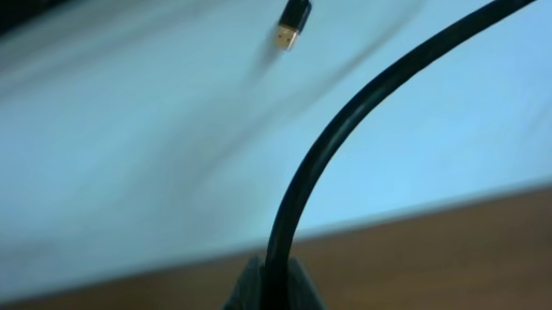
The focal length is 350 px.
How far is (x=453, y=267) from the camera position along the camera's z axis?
0.420m

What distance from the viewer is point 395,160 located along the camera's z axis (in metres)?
0.397

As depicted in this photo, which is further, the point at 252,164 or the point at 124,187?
the point at 124,187

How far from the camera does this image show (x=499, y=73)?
30.7 cm

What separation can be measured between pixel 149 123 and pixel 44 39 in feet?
0.359

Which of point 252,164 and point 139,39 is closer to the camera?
point 139,39

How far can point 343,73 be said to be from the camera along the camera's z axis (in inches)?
12.02

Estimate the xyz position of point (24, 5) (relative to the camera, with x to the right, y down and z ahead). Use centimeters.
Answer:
(-19.3, -11.4, 26.3)

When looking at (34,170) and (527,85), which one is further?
(34,170)

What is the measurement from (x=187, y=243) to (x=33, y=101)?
0.971 ft

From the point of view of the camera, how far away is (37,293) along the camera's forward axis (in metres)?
0.662

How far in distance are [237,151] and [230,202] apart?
10.1 cm

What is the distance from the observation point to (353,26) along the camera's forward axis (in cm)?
27.2

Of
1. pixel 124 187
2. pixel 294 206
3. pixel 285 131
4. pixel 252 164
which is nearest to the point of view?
pixel 294 206

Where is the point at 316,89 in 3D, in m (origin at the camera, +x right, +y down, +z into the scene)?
(0.038, -0.060, 0.318)

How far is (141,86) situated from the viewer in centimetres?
31.2

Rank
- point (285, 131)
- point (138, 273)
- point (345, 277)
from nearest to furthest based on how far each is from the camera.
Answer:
point (285, 131) → point (345, 277) → point (138, 273)

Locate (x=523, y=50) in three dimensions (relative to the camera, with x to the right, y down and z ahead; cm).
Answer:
(21.0, -8.9, 28.9)

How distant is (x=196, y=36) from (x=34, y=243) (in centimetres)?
45.1

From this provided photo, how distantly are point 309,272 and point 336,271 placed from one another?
3.8cm

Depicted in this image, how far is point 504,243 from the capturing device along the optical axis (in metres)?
0.413

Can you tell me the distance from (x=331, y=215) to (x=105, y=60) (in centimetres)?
33.3

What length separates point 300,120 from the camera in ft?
1.132
